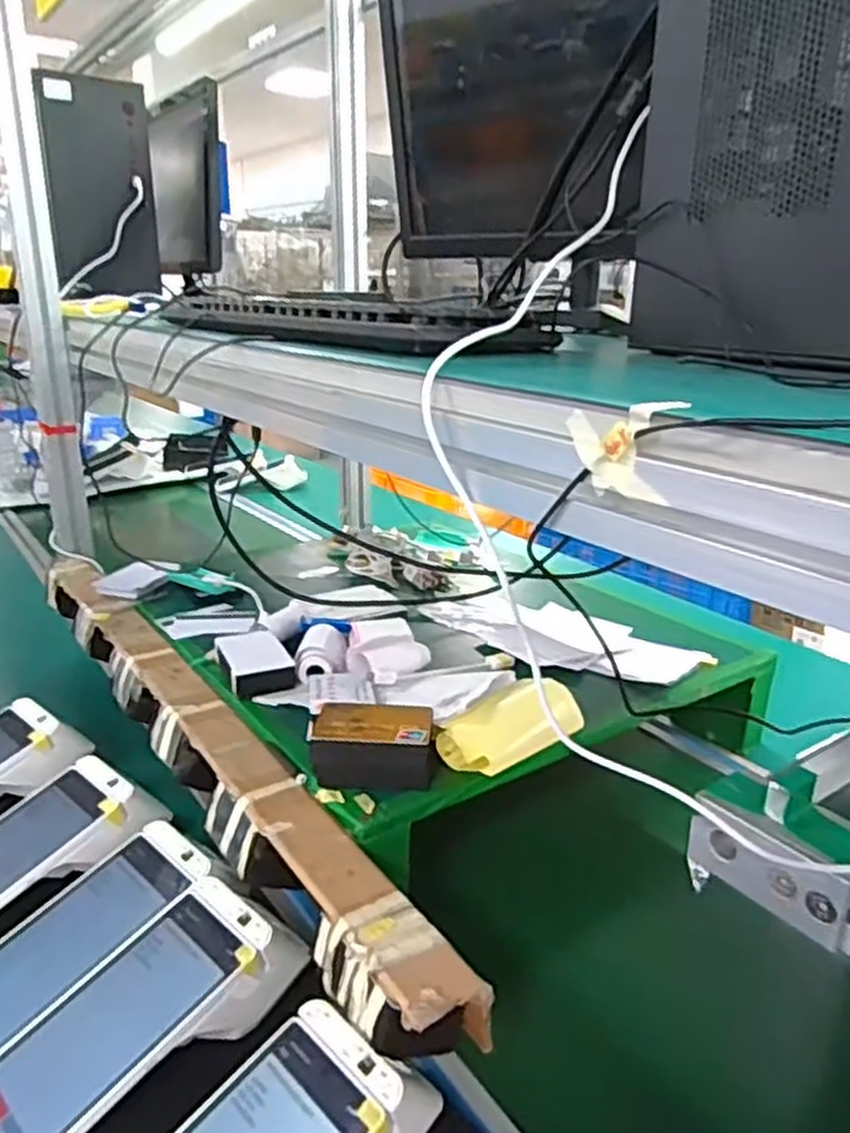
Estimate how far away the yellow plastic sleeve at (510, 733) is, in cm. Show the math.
Edge pixels: (443, 762), (571, 693)
Physical size: about 11.8 cm
Size in the image = sqrt((571 - 443)^2 + (762 - 693)^2) = 145 px
Focal length: about 800 px
Distance from the camera = focal length * physical size / size in the image = 800 * 11.8 / 145 = 65.1 cm
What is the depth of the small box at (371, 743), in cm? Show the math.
Edge pixels: (308, 750), (434, 750)
Physical size: about 9.6 cm
Size in the image = 434 - 308 = 126 px
Distance from the camera = focal length * physical size / size in the image = 800 * 9.6 / 126 = 61.0 cm
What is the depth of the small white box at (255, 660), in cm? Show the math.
Edge pixels: (226, 674), (292, 657)
Physical size: about 6.3 cm
Size in the image = sqrt((292 - 226)^2 + (674 - 657)^2) = 68 px
Distance from the camera = focal length * physical size / size in the image = 800 * 6.3 / 68 = 74.1 cm
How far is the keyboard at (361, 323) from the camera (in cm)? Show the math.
Edge pixels: (168, 303), (561, 339)
Physical size: about 31.5 cm
Size in the image = sqrt((561 - 168)^2 + (339 - 303)^2) = 395 px
Distance from the camera = focal length * physical size / size in the image = 800 * 31.5 / 395 = 63.8 cm
